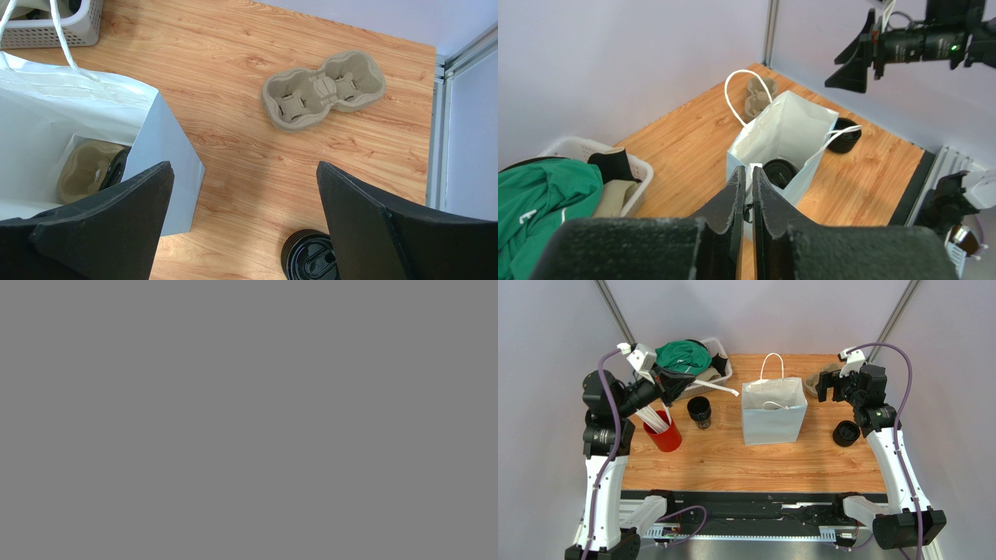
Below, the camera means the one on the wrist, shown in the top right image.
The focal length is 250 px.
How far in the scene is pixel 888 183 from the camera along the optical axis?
0.70m

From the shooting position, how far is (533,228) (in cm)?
41.0

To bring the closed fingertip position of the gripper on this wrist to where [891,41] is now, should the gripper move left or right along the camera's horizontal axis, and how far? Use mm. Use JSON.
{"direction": "right", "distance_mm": 228}

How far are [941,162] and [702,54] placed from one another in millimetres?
821

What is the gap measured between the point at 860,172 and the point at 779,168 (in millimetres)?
296

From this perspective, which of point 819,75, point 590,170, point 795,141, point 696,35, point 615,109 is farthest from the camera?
point 819,75

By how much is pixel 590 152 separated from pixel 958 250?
89.5 cm

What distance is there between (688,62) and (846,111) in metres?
0.57

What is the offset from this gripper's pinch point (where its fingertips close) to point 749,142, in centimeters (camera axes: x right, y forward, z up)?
(0.0, 32.2, 1.9)

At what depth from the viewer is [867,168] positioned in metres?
0.74

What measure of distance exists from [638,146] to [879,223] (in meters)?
0.68

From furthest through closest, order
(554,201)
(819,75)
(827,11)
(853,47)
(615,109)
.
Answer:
(819,75) → (827,11) → (615,109) → (853,47) → (554,201)

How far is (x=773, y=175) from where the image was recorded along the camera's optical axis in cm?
57.2

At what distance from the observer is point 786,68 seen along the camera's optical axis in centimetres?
107.8

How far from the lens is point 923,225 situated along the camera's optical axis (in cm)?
61.7

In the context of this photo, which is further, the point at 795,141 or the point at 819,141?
the point at 795,141

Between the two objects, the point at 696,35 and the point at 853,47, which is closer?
the point at 853,47

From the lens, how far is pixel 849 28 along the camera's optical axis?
2.721 feet

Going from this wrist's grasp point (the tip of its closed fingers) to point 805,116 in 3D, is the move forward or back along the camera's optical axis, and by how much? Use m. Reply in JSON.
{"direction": "forward", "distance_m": 0.383}

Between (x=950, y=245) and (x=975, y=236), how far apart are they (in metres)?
0.08

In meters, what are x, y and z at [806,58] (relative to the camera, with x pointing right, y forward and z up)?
(0.221, 0.992, 0.329)

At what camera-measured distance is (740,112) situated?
0.86 meters

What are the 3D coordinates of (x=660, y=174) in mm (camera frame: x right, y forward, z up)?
(-242, 676, -86)

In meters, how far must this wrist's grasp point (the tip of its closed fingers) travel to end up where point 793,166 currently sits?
0.43

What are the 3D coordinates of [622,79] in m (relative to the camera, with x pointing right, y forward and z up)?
(-0.328, 0.644, 0.160)

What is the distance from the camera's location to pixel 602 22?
0.54m

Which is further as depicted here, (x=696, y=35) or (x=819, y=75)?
(x=819, y=75)
